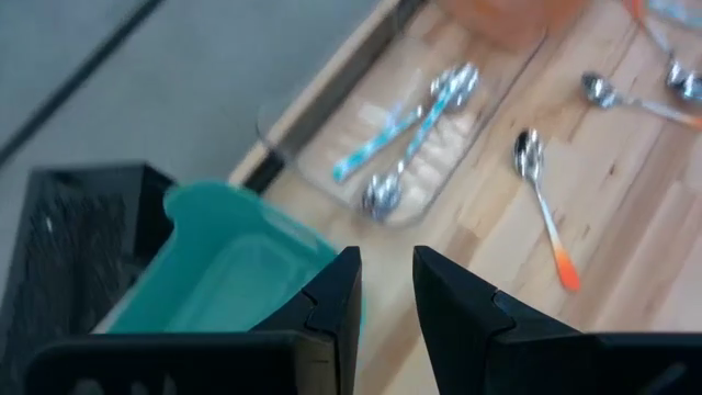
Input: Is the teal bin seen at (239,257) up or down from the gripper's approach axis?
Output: down
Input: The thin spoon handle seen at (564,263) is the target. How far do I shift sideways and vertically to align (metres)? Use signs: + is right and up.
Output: (0.204, -0.128)
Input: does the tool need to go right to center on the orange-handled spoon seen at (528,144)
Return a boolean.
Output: True
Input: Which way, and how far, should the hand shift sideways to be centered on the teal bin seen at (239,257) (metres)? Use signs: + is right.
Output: -0.133
